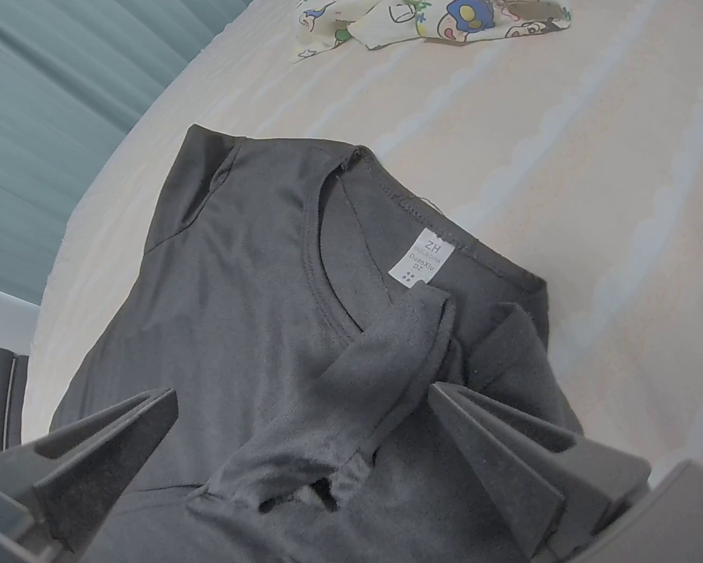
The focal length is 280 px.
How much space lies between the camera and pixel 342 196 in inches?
6.78

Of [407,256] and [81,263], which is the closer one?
[407,256]

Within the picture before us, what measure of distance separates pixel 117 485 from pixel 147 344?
0.693ft

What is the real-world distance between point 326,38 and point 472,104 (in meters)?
0.209

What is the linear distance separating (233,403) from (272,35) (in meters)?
0.567

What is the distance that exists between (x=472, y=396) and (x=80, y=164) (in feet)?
6.091

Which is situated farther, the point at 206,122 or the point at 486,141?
the point at 206,122

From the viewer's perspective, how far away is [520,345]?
0.356ft

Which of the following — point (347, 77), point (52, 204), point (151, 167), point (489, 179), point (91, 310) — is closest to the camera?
point (489, 179)

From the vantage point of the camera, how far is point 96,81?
2.432 feet

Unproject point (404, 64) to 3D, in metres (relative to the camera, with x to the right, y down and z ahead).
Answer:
(0.054, -0.184, 0.200)

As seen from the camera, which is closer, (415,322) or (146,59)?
(415,322)

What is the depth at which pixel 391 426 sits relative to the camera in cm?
11.7

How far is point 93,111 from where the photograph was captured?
83.0 centimetres

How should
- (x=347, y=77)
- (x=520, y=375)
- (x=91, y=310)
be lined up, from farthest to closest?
(x=91, y=310), (x=347, y=77), (x=520, y=375)

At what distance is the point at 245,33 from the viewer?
0.496 metres

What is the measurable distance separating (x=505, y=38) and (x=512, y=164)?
0.133m

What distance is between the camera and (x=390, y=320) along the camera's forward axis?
0.123 m

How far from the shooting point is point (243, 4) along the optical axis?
860 millimetres

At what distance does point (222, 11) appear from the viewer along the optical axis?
839 millimetres

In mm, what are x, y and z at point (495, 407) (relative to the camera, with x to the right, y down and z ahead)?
(44, 38, 78)

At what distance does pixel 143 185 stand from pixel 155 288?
0.994ft

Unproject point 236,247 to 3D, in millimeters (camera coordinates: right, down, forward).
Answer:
(-89, -26, 201)
